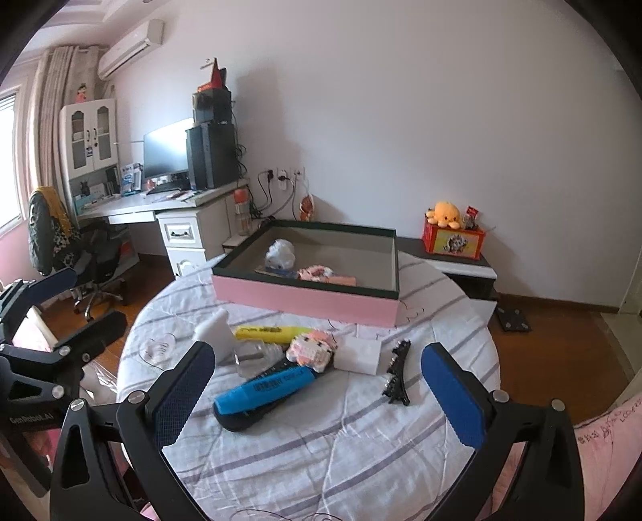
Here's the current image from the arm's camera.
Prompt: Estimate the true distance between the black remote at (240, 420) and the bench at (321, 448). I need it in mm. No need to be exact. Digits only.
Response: 77

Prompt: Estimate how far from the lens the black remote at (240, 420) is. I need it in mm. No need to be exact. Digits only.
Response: 192

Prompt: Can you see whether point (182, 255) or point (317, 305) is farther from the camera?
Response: point (182, 255)

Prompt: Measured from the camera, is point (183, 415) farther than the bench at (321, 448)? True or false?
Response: false

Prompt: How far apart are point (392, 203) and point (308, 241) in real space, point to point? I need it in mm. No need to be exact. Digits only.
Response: 964

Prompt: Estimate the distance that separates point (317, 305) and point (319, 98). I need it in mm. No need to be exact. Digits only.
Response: 1278

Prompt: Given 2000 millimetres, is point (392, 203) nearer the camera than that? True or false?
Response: true

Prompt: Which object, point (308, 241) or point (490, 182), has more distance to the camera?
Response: point (490, 182)

